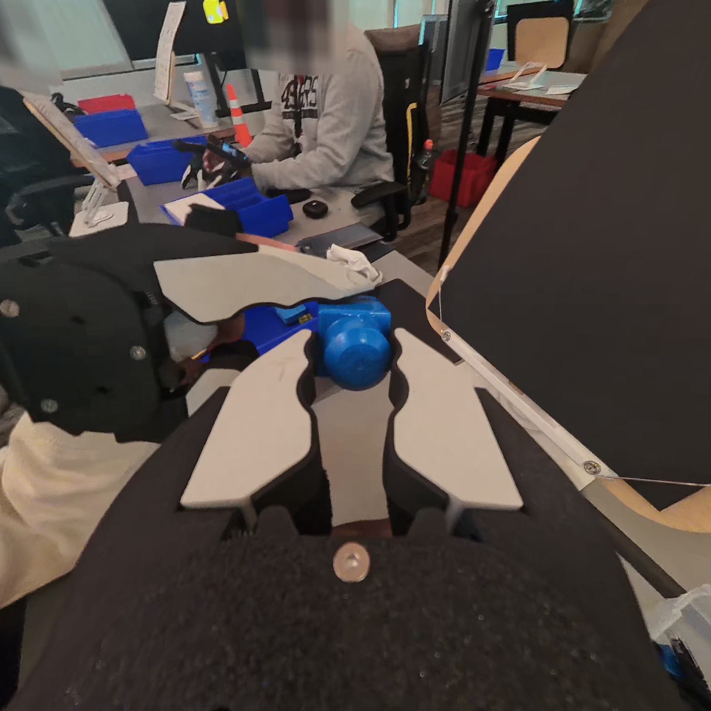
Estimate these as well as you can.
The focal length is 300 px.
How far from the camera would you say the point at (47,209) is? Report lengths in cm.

120.4 cm or so.

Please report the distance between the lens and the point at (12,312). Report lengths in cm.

11.0 cm.

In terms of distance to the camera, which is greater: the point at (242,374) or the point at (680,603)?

the point at (680,603)

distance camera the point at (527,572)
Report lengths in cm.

That's 4.9 cm.

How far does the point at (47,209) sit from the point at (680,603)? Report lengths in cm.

Best guess: 194.5 cm.

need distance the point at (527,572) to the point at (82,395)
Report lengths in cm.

It comes to 16.2 cm.

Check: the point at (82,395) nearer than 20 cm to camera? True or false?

True

